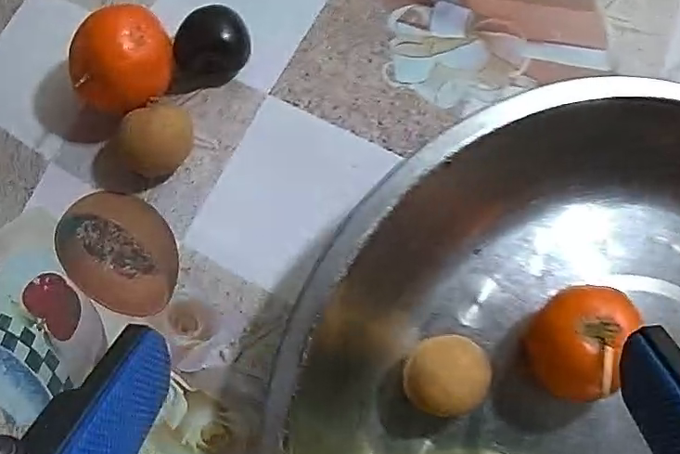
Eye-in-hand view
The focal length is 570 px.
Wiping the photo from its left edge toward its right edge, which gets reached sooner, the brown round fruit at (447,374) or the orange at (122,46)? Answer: the orange
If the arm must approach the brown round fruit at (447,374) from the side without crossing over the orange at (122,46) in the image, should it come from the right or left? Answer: right
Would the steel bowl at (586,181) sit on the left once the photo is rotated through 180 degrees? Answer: yes
